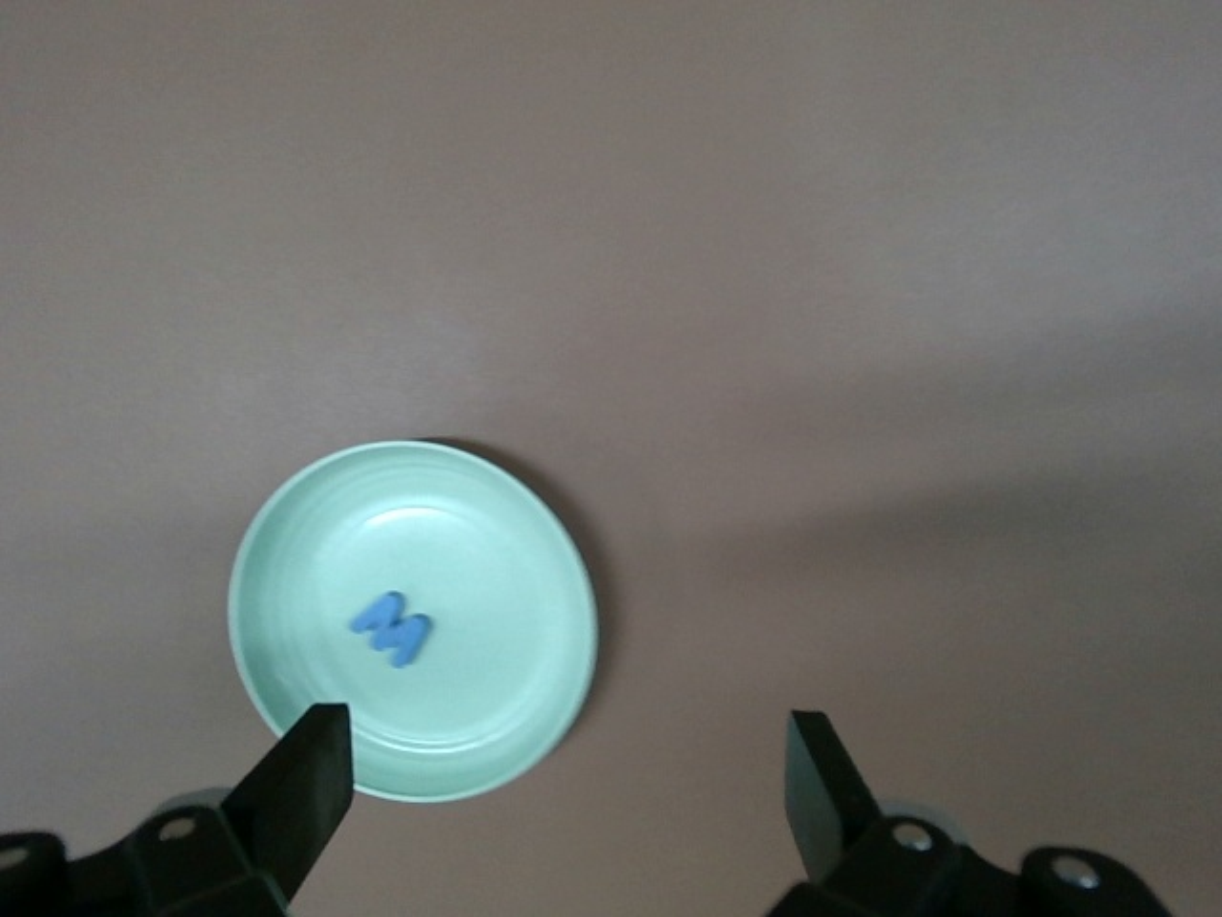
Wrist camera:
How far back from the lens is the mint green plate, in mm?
Approx. 415 mm.
